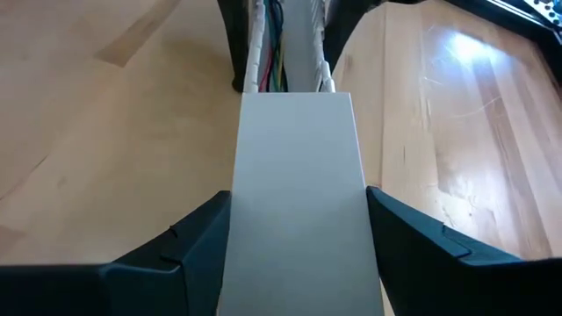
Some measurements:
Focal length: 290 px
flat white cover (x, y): (x=297, y=175)
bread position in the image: no bread in this image
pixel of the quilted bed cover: quilted bed cover not found
